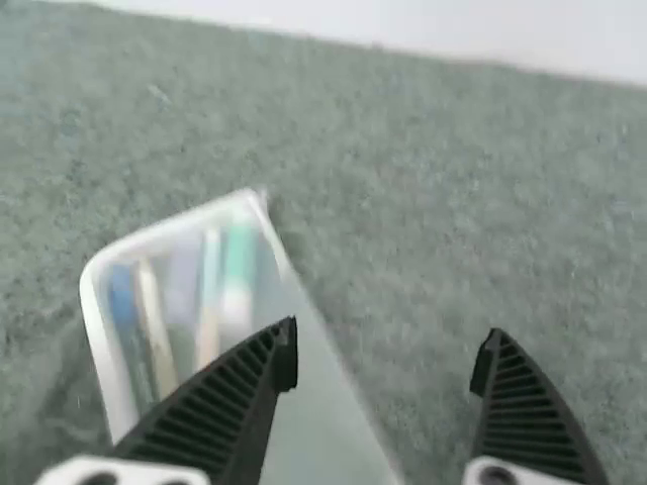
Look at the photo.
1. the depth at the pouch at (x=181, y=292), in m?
0.289
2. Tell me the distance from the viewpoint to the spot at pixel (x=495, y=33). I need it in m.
0.421
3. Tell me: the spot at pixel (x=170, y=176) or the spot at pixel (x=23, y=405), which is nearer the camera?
spot at pixel (x=23, y=405)
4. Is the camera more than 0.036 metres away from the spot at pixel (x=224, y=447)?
yes
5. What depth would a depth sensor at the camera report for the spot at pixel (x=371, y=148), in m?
0.360
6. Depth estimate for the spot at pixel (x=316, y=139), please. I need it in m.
0.362
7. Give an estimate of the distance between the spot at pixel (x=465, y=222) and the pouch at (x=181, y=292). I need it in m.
0.197
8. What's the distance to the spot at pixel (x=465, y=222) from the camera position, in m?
0.321
